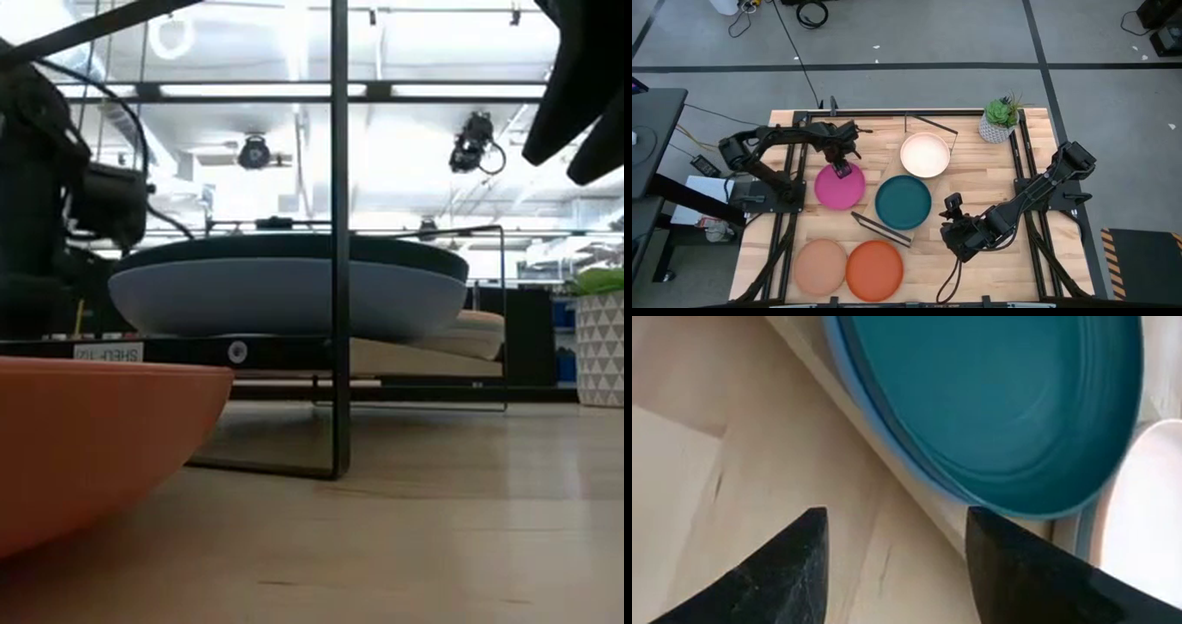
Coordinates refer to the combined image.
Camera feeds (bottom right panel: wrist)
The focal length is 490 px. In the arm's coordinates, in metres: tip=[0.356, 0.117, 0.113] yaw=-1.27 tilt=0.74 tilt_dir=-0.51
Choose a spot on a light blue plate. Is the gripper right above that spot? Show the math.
Light blue plate: pixel (843, 348)
Where the gripper would land: (723, 512)
Error right in the picture ~ 0.013 m
Error up in the picture ~ 0.056 m
Picture right, in the arm's axes = (cos(yaw), sin(yaw)) = (cos(-1.27), sin(-1.27)) = (0.296, -0.955)
Picture up, in the arm's axes = (-sin(yaw), cos(yaw)) = (0.955, 0.296)
Move = error right * picture right + error up * picture up = 0.013 * (0.296, -0.955) + 0.056 * (0.955, 0.296) = (0.057, 0.004) m
New position = tip + move = (0.356, 0.117) + (0.057, 0.004) = (0.413, 0.121) m
Distance to move = sqrt(0.057**2 + 0.004**2) = 0.057 m
Lined up (within 0.02 m)? 0.057 >= 0.02, so no
